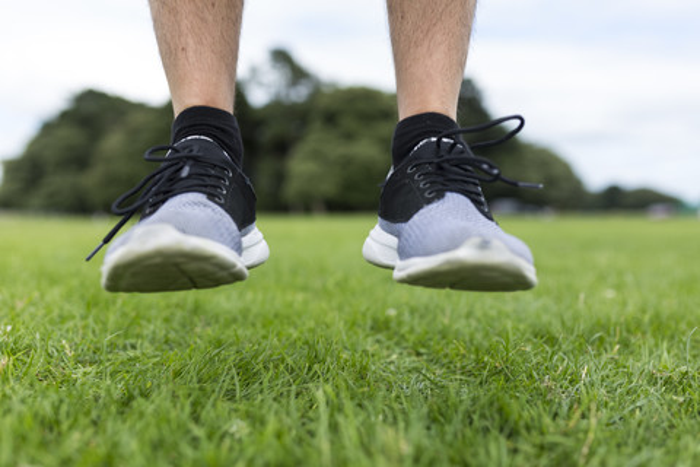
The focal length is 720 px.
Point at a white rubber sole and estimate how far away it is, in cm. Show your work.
Location: (454, 264)
Edge pixels: (362, 253), (535, 275)
Size in pixels = sqrt((535 - 362)^2 + (275 - 253)^2) = 174 px
Actual size ≈ 12.2 cm
Distance from the camera = focal length * actual size / size in pixels = 720 * 12.2 / 174 = 50.5 cm
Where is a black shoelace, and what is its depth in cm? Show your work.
Location: (171, 184)
Edge pixels: (85, 259), (222, 158)
Size in pixels = sqrt((222 - 85)^2 + (259 - 158)^2) = 170 px
Actual size ≈ 13.5 cm
Distance from the camera = focal length * actual size / size in pixels = 720 * 13.5 / 170 = 57.2 cm
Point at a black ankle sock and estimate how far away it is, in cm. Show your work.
Location: (210, 129)
Edge pixels: (178, 116), (242, 143)
Size in pixels = sqrt((242 - 178)^2 + (143 - 116)^2) = 69 px
Actual size ≈ 5.9 cm
Distance from the camera = focal length * actual size / size in pixels = 720 * 5.9 / 69 = 61.6 cm
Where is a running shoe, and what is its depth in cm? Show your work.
Location: (448, 219)
Edge pixels: (426, 139), (468, 289)
Size in pixels = sqrt((468 - 426)^2 + (289 - 139)^2) = 156 px
Actual size ≈ 12.1 cm
Distance from the camera = focal length * actual size / size in pixels = 720 * 12.1 / 156 = 55.8 cm
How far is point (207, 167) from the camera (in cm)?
58.4
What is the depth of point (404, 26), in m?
0.606
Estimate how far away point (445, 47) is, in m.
0.597
